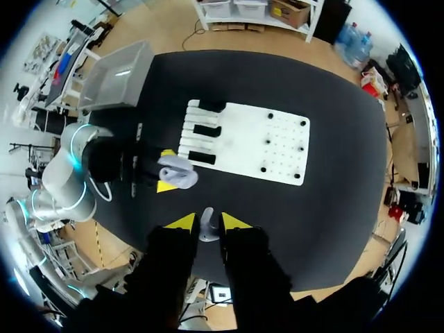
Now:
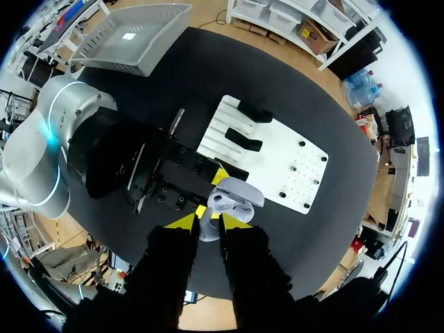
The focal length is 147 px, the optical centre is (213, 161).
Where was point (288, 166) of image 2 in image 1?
[262, 141]
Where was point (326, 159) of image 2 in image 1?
[306, 122]
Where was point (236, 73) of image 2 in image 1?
[197, 79]
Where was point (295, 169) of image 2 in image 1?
[269, 142]
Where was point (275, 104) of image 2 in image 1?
[236, 90]
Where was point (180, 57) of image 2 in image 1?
[154, 83]
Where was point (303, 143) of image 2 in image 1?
[271, 115]
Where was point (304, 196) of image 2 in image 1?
[291, 167]
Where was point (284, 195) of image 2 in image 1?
[265, 170]
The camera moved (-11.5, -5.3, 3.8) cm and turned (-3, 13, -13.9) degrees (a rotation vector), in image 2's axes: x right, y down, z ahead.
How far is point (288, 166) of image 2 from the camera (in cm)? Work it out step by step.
In image 1: (262, 141)
Lens distortion: too large to triangulate
Estimated depth ≈ 28.4 cm
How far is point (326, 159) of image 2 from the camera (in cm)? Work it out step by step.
In image 1: (306, 122)
Lens distortion: too large to triangulate
Estimated depth ≈ 27.6 cm
